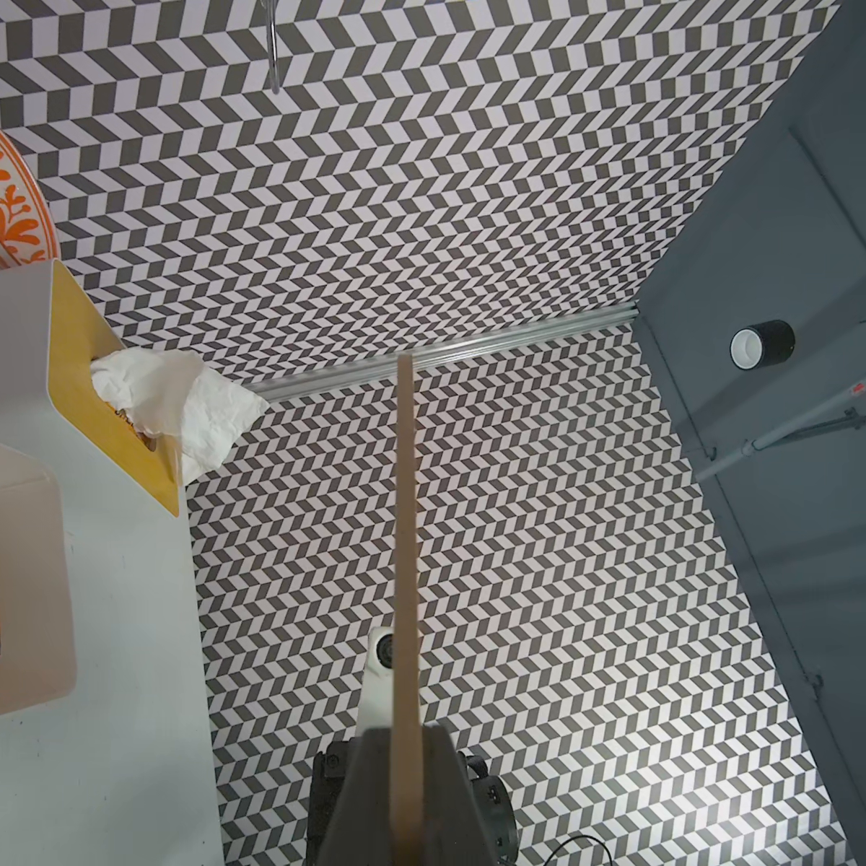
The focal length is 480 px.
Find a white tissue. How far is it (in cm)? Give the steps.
Position in the image: (169, 392)
Edge pixels: (139, 430), (205, 366)
Span in pixels = sqrt((205 - 139)^2 + (430 - 366)^2) = 92 px
Physical span ≈ 8.5 cm
Distance = focal length * physical span / span in pixels = 480 * 8.5 / 92 = 44.3 cm
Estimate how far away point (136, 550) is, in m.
0.632
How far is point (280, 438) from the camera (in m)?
0.938
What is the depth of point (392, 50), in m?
0.468
